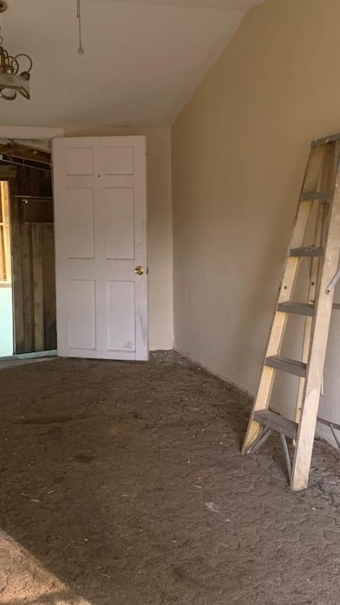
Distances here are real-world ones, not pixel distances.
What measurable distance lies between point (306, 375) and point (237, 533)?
809 millimetres

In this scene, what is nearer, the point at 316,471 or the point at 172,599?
the point at 172,599

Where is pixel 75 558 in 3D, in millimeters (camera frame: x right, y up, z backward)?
(-371, -1004, -2404)

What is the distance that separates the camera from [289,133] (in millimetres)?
3682

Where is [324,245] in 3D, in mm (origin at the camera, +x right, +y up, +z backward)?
(779, 289, -3024)

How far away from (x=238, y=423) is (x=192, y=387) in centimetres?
88

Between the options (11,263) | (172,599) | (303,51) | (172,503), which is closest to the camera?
(172,599)

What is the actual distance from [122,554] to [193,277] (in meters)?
3.19

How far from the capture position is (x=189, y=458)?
3.36 metres

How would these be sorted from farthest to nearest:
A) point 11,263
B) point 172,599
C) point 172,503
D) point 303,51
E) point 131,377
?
point 11,263
point 131,377
point 303,51
point 172,503
point 172,599

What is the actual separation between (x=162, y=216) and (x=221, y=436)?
275 centimetres

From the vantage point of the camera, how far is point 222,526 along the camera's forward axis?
8.63 feet

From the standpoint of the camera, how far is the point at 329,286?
2.97 m

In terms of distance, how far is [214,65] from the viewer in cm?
472

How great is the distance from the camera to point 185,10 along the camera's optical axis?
4.06m

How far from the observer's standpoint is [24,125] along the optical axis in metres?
5.37

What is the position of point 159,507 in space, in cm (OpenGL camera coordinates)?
(-5, -94, -281)

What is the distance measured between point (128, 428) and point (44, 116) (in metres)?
2.93

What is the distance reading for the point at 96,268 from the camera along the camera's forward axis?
5535 millimetres

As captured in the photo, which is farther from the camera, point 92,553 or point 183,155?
point 183,155

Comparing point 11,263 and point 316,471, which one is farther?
point 11,263

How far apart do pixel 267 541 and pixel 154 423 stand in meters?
1.56

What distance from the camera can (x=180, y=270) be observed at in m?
5.69
